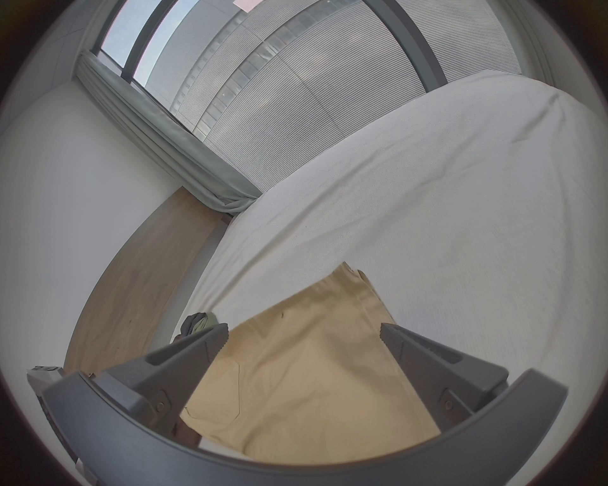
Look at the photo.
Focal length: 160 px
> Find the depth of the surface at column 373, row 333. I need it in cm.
16.0 cm
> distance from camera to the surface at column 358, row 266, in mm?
234 mm
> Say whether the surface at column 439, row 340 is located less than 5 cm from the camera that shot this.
nope
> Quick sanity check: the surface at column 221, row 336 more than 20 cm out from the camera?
nope
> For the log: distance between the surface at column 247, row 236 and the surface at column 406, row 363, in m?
0.711 m
